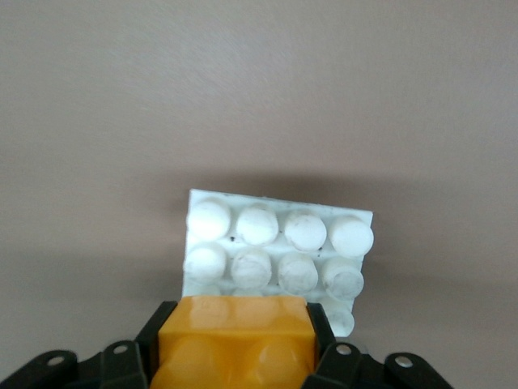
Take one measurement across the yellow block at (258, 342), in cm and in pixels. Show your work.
True span ≈ 6.0 cm
Endpoints: (159, 342), (314, 342)
Apparent span = 314 - 159 = 155 px
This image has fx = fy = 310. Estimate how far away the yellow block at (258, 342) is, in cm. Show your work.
Distance from the camera = focal length * true span / apparent span = 310 * 6.0 / 155 = 12.0 cm
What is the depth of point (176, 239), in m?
0.23
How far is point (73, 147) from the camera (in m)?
0.21
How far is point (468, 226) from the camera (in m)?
0.23
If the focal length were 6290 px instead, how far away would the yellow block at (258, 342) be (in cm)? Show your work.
Distance from the camera = focal length * true span / apparent span = 6290 * 6.0 / 155 = 243.5 cm
